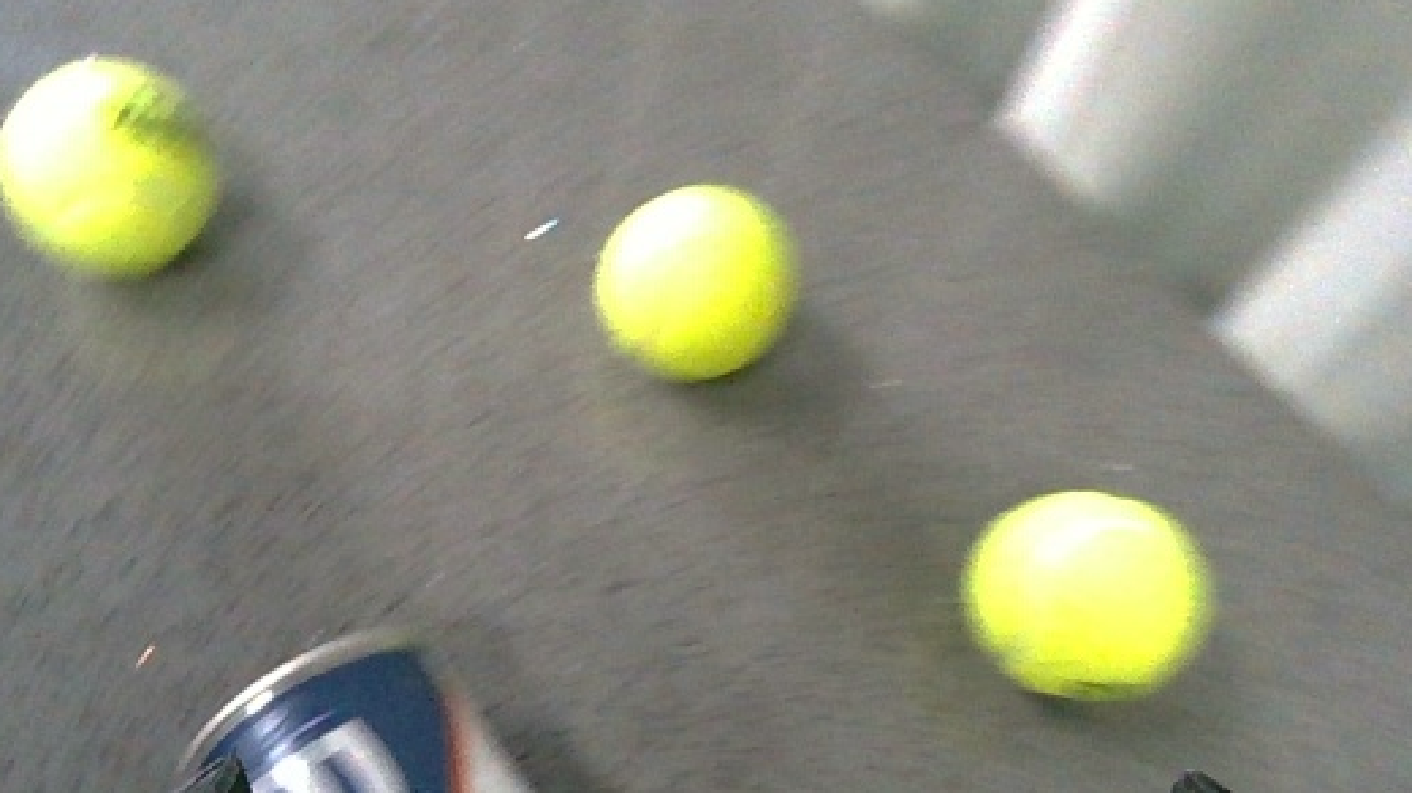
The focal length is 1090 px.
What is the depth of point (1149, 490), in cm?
42.9
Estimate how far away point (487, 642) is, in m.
0.359
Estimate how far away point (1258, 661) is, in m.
0.394
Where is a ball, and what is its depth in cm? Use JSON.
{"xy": [699, 270], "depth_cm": 36.8}
